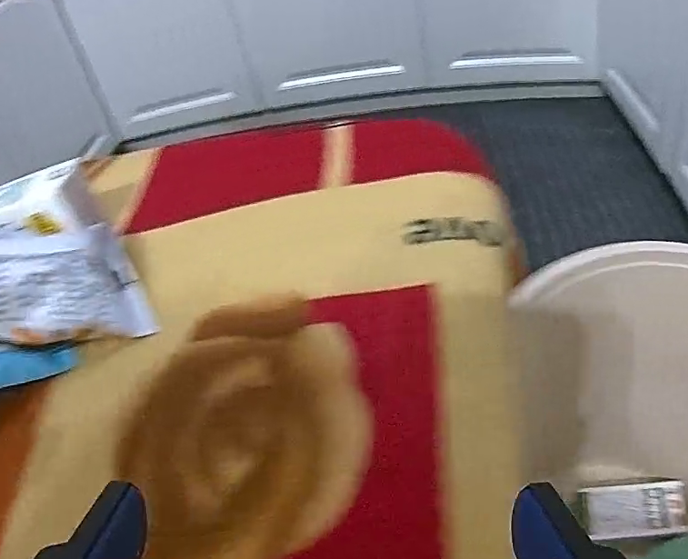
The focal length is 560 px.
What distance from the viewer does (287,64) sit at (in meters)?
1.414

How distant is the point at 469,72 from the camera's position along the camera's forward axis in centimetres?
138.6

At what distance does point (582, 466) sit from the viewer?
1.476 ft

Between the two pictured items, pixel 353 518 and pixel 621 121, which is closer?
pixel 353 518

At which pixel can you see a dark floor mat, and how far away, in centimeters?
(580, 173), 114.5 centimeters

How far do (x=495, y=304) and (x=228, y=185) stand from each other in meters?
0.182

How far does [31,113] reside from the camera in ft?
3.839

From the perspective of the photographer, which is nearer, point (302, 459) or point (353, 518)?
point (353, 518)

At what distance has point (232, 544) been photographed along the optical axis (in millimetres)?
171

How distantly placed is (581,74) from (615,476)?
1219 mm

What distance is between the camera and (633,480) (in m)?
0.445

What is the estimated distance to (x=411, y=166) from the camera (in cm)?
31.7

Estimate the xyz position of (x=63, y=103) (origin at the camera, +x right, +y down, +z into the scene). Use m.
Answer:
(-0.730, -0.486, 1.302)

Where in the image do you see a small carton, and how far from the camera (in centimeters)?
(634, 509), 41.2 centimeters

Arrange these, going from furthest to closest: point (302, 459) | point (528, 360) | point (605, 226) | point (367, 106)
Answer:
point (367, 106), point (605, 226), point (528, 360), point (302, 459)

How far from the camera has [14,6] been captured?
42.61 inches

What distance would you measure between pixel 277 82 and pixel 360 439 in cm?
140.6

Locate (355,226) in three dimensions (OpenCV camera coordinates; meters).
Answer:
(0.006, -0.026, 0.281)

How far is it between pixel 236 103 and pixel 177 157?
1.197 meters
